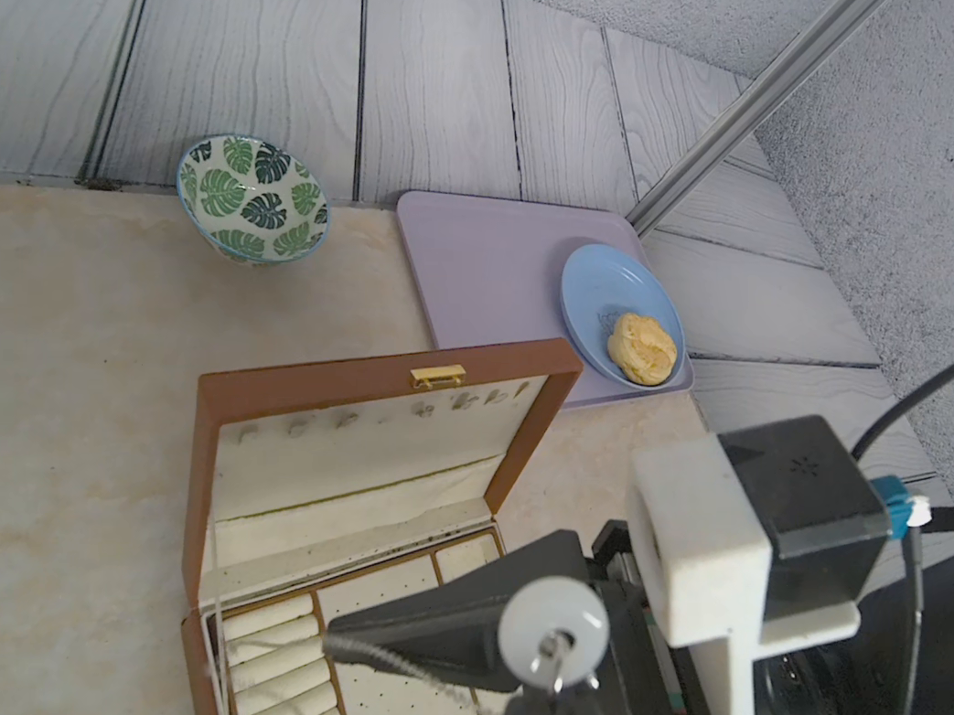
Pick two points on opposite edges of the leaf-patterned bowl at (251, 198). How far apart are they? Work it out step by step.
Real size ≈ 10.6 cm
Edges: (220, 250), (283, 150)
Size in the image = √((283 - 220)² + (250 - 150)²) = 118 px
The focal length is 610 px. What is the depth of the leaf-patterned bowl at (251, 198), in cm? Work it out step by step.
Depth = focal length × real size / size in the image = 610 × 10.6 / 118 = 54.8 cm
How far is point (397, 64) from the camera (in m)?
0.55
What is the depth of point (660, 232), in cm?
89.1
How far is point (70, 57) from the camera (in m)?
0.43
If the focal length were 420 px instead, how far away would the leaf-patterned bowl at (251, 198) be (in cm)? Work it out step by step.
Depth = focal length × real size / size in the image = 420 × 10.6 / 118 = 37.7 cm
